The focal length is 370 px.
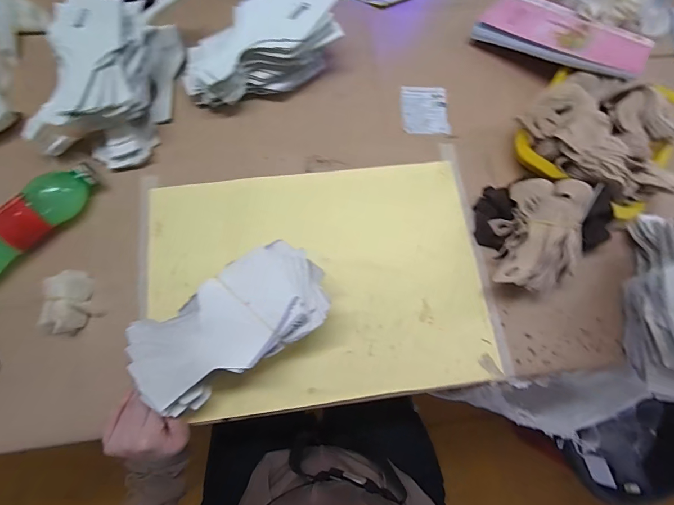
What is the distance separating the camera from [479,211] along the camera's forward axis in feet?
1.713

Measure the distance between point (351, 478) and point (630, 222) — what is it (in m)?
0.513

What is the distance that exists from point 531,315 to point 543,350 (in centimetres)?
4.6

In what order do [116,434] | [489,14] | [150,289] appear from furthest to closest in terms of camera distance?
1. [489,14]
2. [150,289]
3. [116,434]

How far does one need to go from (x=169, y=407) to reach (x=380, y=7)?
26.98 inches

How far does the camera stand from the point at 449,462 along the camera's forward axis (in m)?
1.166

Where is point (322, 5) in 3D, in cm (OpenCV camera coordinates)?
(-2.1, -34.1, 50.4)

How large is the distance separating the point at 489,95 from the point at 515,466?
108.8 centimetres

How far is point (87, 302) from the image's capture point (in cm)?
45.2

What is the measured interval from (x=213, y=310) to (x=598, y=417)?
26.51 inches

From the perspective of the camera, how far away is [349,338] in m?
0.469

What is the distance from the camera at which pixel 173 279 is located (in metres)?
0.470

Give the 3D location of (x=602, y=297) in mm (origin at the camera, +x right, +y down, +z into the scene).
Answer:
(362, 61, 499)

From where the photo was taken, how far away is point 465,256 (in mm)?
508

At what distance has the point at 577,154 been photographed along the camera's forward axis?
47.9cm

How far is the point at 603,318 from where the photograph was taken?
0.492 m

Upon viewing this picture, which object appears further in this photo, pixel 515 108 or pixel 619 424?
pixel 619 424

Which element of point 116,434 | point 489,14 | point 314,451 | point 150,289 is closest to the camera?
point 116,434

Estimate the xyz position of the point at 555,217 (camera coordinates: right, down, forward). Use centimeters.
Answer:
(26.4, -4.3, 44.3)

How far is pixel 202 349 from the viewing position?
0.380m

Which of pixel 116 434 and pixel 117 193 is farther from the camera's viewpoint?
pixel 117 193

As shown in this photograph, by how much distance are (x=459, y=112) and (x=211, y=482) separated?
0.701 meters
